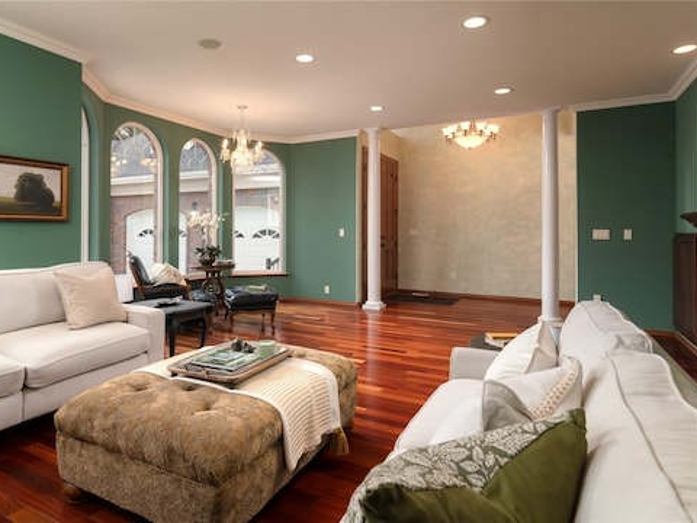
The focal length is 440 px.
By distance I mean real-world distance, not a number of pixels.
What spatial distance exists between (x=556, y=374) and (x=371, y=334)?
3.87 meters

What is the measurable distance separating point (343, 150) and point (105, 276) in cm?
444

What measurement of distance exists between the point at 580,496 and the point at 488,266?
732 centimetres

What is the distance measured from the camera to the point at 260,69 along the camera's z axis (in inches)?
165

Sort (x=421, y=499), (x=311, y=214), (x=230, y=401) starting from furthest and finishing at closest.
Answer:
(x=311, y=214), (x=230, y=401), (x=421, y=499)

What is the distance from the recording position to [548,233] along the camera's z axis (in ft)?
17.9

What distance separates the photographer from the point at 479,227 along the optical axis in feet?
25.5

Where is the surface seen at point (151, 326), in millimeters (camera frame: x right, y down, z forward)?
(-1407, 463, 3182)

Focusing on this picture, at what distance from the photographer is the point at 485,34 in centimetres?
343

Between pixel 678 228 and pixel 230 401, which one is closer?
pixel 230 401

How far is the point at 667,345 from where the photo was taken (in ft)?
14.9

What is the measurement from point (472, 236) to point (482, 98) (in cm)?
325

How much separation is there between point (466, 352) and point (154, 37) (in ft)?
11.0

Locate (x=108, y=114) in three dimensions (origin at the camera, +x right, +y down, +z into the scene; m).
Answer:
(-2.73, -1.67, 5.06)

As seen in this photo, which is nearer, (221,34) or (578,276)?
(221,34)

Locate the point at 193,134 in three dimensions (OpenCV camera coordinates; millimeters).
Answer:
(-2190, -1802, 6297)

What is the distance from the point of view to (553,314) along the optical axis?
545 cm

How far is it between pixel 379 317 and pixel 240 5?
13.2 ft

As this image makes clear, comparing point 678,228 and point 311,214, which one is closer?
point 678,228

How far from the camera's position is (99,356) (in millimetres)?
2707

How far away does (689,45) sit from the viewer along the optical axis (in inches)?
142

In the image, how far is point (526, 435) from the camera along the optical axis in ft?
2.42

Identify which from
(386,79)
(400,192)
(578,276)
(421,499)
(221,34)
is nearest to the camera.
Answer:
(421,499)
